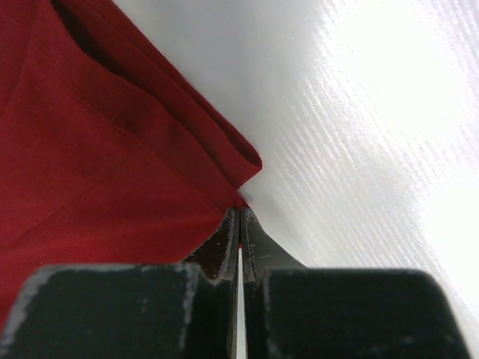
> How far ahead, along the approach direction, is the red cloth at <123, 170> from the gripper fingers?
About 2.2 cm, forward only.
> Relative to the hand, does the red cloth at <123, 170> fall on the left or right?
Hmm, left.
